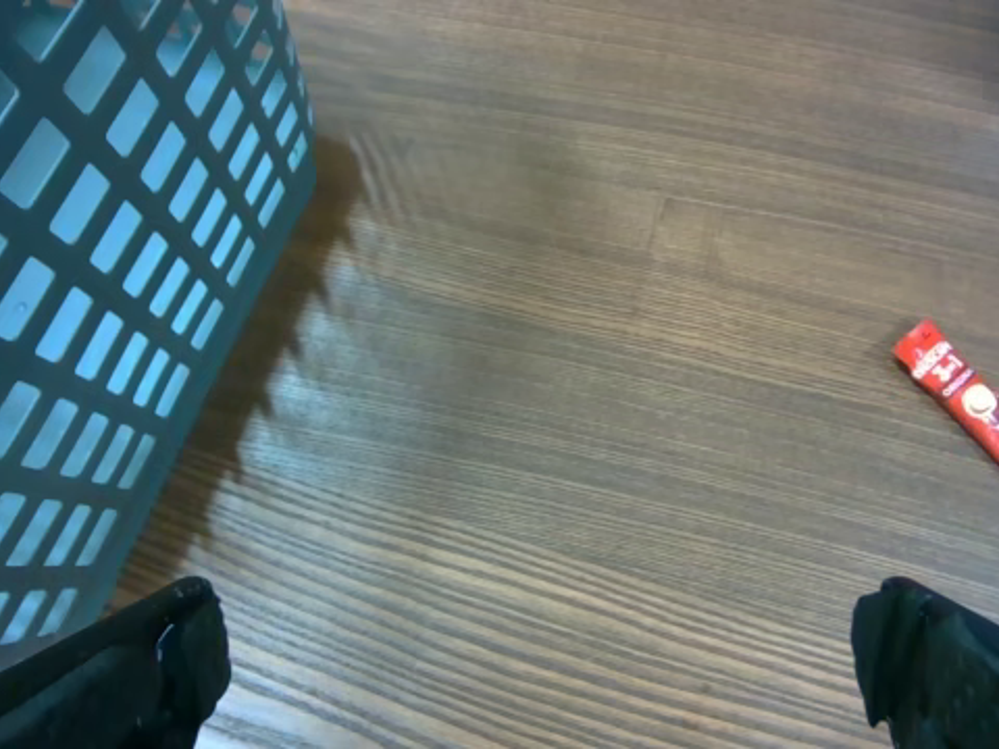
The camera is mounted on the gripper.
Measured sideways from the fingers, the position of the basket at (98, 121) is 5.8 in to the left.
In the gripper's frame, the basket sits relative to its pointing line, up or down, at 2.0 in up.
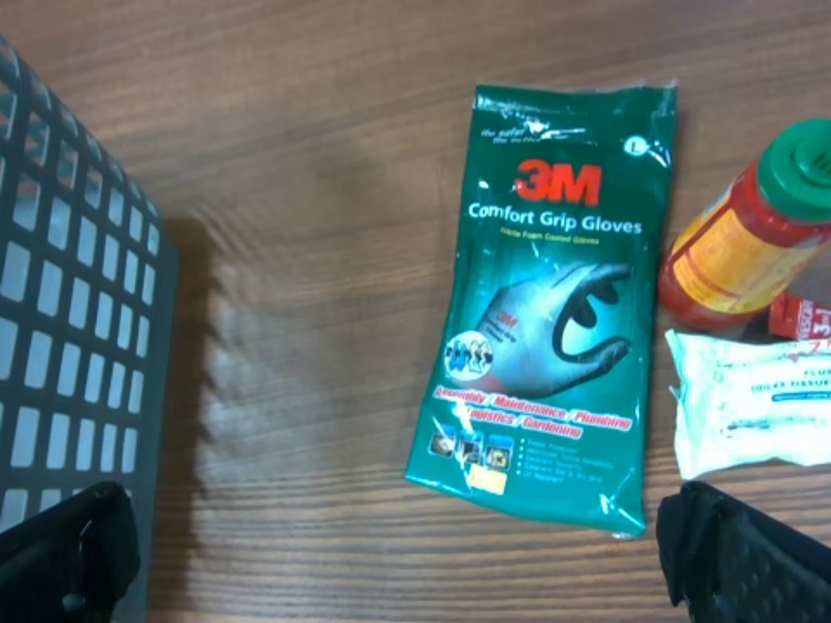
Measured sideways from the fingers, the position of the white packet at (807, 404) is 8.4 in to the right.
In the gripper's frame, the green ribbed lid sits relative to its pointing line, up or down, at 1.2 in up.
